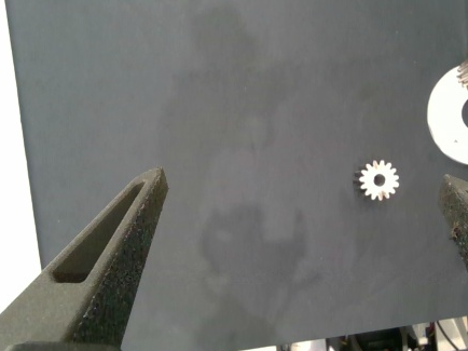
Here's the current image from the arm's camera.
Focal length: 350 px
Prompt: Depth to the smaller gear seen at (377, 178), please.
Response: The smaller gear seen at (377, 178) sits about 0.450 meters away.

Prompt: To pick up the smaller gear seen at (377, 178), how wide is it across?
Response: Approximately 0.048 meters.

